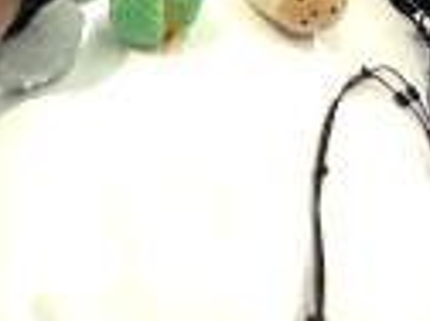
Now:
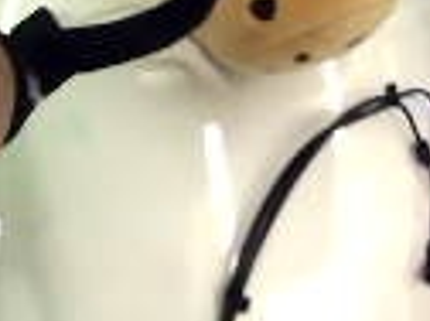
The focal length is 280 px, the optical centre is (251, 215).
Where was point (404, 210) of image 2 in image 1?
[408, 138]
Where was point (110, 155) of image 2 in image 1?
[243, 57]
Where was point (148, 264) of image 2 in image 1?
[260, 99]
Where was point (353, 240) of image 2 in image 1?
[375, 133]
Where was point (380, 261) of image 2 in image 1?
[400, 156]
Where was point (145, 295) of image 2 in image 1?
[258, 113]
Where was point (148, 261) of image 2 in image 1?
[260, 98]
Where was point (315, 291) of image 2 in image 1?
[357, 152]
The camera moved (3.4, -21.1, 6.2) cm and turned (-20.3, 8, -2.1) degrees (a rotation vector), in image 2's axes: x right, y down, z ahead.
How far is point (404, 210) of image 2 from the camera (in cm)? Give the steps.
Match in image 1: (408, 138)
Lens distortion: too large to triangulate
Estimated depth ~ 23.4 cm
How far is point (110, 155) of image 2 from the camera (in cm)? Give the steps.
Match in image 1: (243, 57)
Lens distortion: too large to triangulate
Estimated depth ~ 11.8 cm
